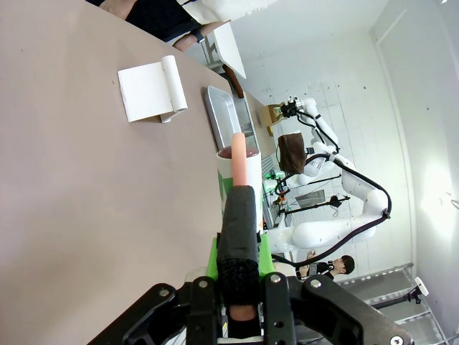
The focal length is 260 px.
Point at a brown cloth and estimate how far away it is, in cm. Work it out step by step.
Location: (292, 162)
Edge pixels: (291, 134), (293, 174)
Size in pixels = √((293 - 291)² + (174 - 134)²) = 40 px
Real size ≈ 16.0 cm
Depth = focal length × real size / size in pixels = 260 × 16.0 / 40 = 104.0 cm
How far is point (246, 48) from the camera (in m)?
3.756
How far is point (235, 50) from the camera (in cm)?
175.0
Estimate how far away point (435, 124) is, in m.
2.347
